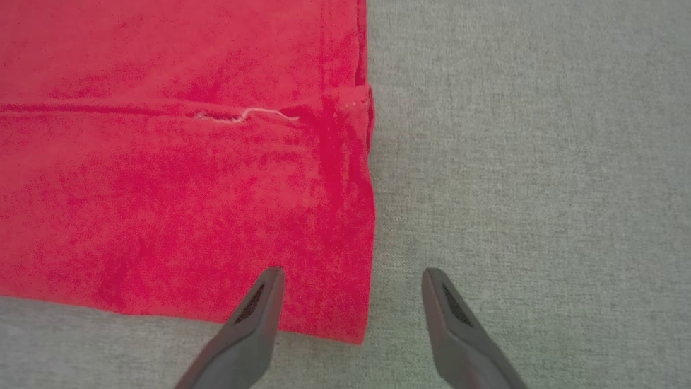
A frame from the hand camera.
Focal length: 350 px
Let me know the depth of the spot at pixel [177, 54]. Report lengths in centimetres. Roughly 16.8 cm from the viewpoint.
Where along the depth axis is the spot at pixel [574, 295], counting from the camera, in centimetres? Its depth is about 14.0 cm.
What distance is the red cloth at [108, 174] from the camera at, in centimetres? 13.6 cm from the camera.
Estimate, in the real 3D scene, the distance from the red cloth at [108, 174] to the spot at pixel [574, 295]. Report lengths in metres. Approximately 0.193 m.
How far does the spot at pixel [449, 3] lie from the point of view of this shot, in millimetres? Estimated at 195 mm.
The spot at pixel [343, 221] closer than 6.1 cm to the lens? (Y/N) N
